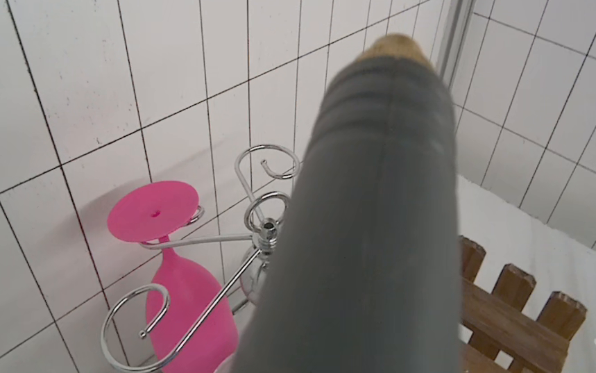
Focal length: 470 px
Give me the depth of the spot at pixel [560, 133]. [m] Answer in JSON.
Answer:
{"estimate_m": 0.741}
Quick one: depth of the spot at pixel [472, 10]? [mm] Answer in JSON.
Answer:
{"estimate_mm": 736}
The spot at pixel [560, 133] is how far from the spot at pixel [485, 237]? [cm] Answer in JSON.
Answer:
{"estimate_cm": 19.1}
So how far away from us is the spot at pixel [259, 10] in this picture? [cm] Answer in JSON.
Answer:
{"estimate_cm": 46.5}
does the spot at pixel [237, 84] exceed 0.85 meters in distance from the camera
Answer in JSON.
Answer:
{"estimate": false}
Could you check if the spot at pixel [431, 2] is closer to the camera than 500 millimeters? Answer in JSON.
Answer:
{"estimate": false}
